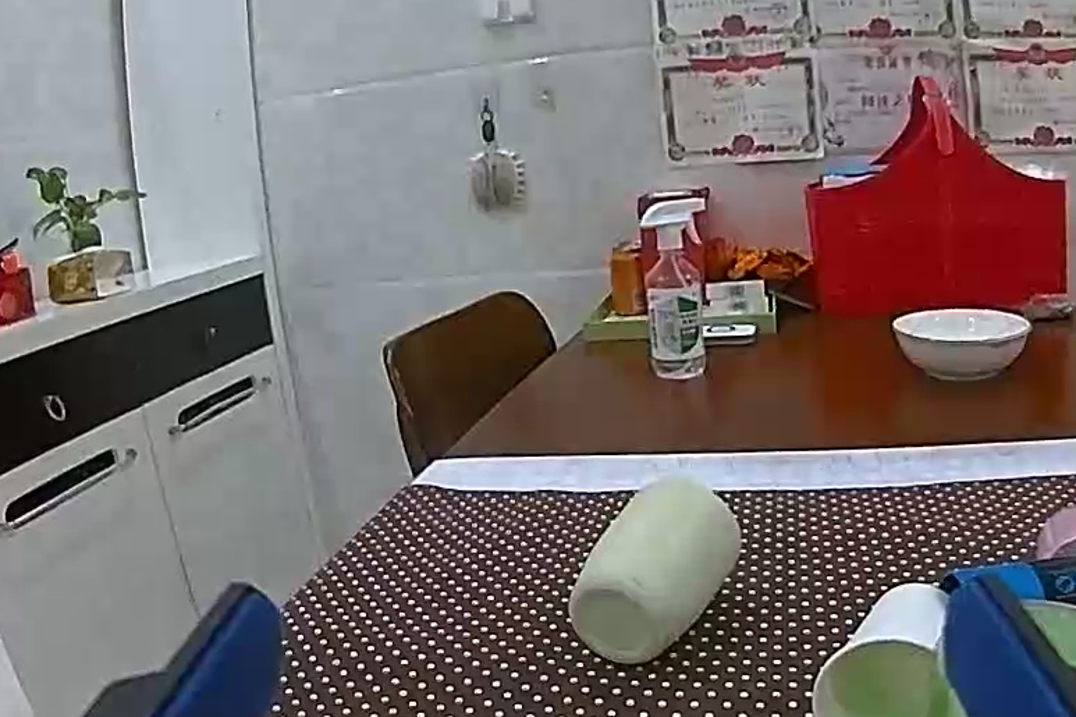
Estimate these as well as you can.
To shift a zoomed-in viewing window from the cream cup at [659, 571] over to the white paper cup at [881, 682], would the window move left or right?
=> Right
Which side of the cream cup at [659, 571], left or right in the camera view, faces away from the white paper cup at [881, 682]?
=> Left
